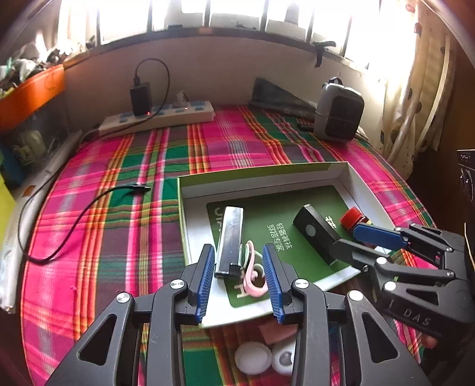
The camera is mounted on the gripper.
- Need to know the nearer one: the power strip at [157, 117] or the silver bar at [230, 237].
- the silver bar
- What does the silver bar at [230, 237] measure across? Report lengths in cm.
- 2.1 cm
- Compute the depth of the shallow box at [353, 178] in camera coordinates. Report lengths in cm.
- 23.1 cm
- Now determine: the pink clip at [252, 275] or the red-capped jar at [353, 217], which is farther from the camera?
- the red-capped jar
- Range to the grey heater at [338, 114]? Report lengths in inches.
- 12.1 in
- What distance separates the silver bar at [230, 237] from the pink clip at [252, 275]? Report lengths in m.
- 0.043 m
